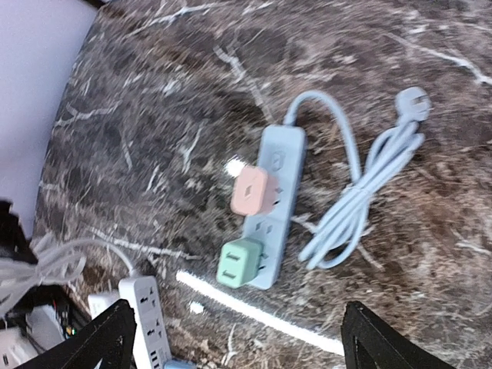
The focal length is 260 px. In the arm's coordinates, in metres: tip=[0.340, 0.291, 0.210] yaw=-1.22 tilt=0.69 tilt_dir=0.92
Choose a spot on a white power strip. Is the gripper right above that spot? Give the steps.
White power strip: pixel (139, 291)
Spot straight below the gripper: (309, 258)
Gap right in the image ≈ -0.220 m
Gap up in the image ≈ -0.063 m
Image right, in the arm's axes = (cos(yaw), sin(yaw)) = (cos(-1.22), sin(-1.22)) = (0.344, -0.939)
Image up, in the arm's axes = (-sin(yaw), cos(yaw)) = (0.939, 0.344)
Move = gap right × image right + gap up × image up = -0.220 × (0.344, -0.939) + (-0.063) × (0.939, 0.344) = (-0.135, 0.185) m
Target = tip + move = (0.340, 0.291) + (-0.135, 0.185) = (0.205, 0.476) m
Distance to move = √((-0.135)² + 0.185²) = 0.229 m
Lined up (within 0.02 m)? 0.229 ≥ 0.02, so no
